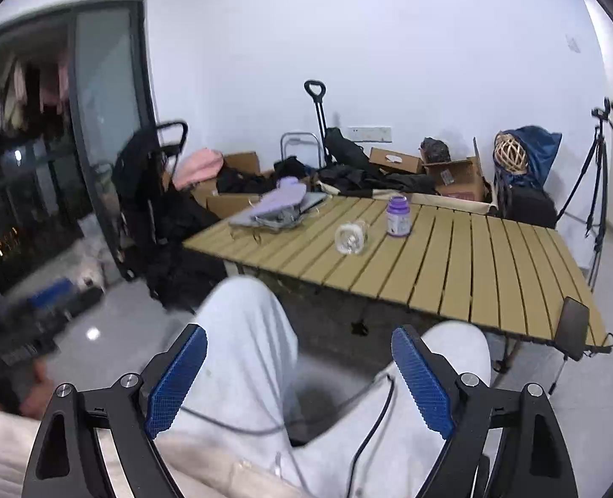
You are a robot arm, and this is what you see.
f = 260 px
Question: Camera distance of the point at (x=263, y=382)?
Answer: 314 millimetres

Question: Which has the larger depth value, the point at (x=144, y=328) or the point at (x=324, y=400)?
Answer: the point at (x=144, y=328)

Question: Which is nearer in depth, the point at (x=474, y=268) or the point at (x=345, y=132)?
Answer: the point at (x=474, y=268)

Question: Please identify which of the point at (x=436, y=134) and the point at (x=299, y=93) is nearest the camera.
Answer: the point at (x=436, y=134)

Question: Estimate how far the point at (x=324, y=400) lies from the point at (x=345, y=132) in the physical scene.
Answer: 1401 millimetres

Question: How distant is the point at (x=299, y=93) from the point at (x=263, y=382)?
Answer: 1659 millimetres

